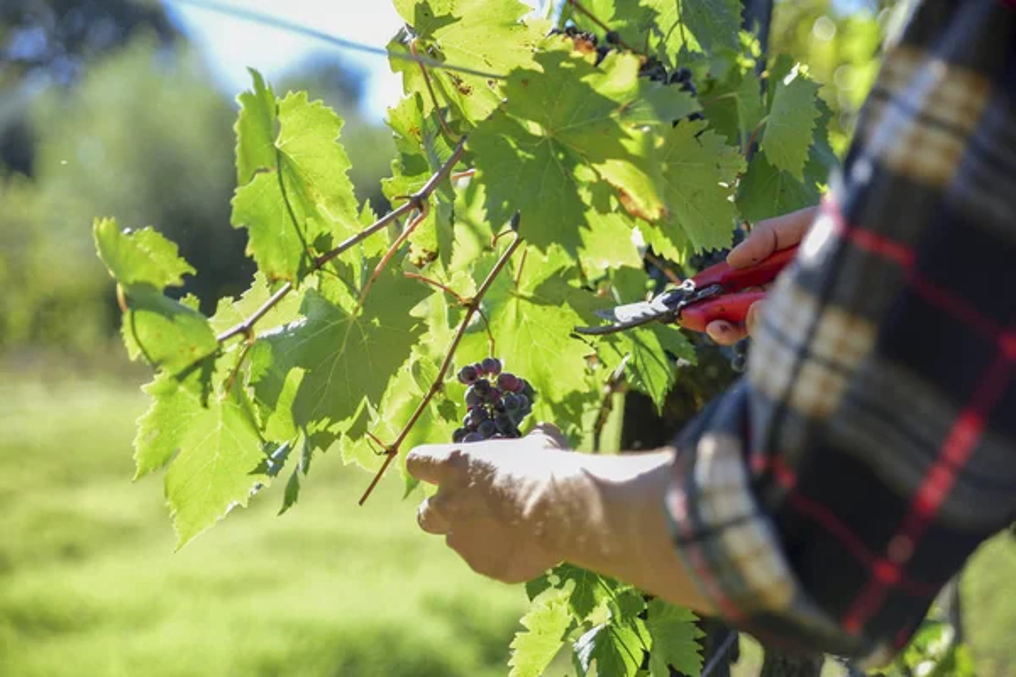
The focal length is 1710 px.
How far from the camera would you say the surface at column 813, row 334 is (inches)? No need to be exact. about 27 in
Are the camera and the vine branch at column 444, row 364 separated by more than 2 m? nope
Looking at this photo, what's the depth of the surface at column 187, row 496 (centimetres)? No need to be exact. about 102 cm
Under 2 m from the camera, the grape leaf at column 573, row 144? yep
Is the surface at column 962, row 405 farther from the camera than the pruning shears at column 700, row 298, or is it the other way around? the pruning shears at column 700, row 298
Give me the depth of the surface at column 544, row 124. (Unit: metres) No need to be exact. about 1.00 m
